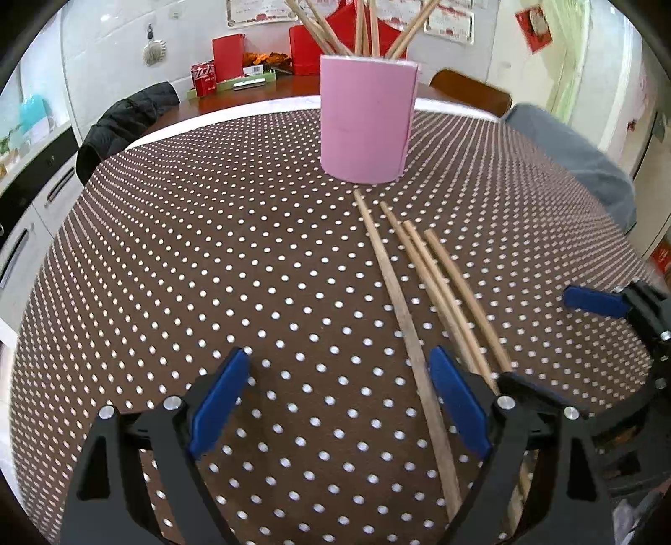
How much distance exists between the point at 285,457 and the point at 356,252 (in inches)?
4.82

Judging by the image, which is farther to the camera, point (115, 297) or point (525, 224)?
point (525, 224)

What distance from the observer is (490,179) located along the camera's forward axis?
9.29 inches

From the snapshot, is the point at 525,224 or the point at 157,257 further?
the point at 525,224

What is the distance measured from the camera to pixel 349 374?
0.380 ft

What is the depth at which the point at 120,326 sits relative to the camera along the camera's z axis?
0.12 m

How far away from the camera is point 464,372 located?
87mm

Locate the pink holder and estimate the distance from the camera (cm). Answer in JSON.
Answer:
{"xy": [367, 122], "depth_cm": 16.7}

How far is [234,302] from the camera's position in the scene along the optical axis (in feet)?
0.45

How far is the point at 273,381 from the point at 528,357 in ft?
0.47

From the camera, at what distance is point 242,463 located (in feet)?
0.29

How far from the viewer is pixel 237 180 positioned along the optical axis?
8.30 inches

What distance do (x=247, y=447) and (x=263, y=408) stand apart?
2.1 centimetres

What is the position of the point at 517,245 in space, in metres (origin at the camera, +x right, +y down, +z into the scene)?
(0.149, -0.029, 0.175)

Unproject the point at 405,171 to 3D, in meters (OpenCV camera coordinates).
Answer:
(0.066, -0.106, 0.229)

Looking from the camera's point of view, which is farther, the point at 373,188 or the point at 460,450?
the point at 373,188

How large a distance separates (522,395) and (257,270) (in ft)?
0.54

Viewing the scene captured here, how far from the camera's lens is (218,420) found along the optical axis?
0.243 feet
